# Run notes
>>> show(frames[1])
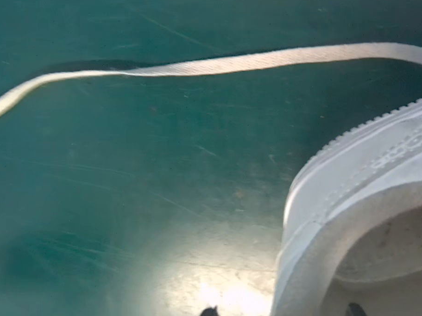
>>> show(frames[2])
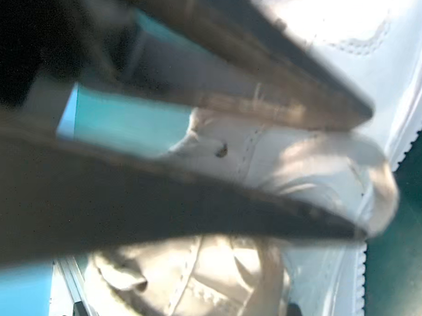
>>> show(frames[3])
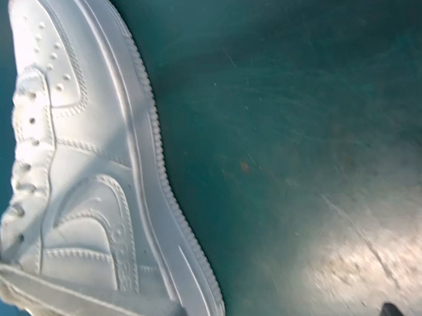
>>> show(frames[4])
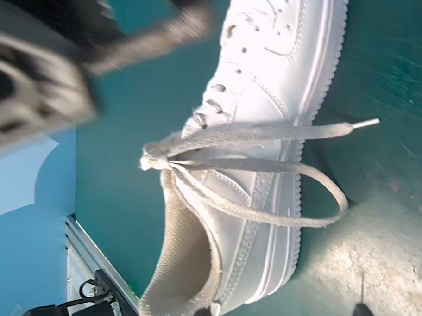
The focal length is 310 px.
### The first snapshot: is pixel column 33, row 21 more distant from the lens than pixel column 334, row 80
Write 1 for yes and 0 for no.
1

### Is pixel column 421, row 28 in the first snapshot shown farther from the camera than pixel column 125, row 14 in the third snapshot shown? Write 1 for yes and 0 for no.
0

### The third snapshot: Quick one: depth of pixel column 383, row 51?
12.7 centimeters

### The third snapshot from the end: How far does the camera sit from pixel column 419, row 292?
11.6 centimeters

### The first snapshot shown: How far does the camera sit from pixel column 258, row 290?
21.9 centimeters

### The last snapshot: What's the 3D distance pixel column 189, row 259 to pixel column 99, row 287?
43.9 centimeters

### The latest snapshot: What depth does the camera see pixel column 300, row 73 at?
19.8 centimeters

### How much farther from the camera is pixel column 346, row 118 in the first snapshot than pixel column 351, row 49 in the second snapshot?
8.2 centimeters

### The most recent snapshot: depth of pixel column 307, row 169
22.6 centimeters

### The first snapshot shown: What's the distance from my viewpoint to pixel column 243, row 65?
19.1 centimeters

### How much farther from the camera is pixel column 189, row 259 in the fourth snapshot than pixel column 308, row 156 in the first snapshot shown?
4.7 centimeters

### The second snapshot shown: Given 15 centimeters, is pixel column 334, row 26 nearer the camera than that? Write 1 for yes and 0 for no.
1

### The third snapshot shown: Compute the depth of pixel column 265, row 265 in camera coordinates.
21.0 centimeters

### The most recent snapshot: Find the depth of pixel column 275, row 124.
19.9 centimeters

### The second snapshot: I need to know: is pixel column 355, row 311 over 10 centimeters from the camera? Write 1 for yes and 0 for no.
1

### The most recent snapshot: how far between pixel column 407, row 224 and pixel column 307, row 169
7.6 centimeters

